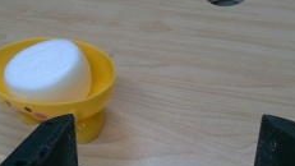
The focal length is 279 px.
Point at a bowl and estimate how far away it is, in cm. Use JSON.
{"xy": [48, 100], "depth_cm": 20.3}
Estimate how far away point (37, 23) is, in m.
0.383
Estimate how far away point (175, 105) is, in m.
0.254
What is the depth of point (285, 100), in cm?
24.1
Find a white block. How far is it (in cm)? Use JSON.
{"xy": [48, 69], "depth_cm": 20.8}
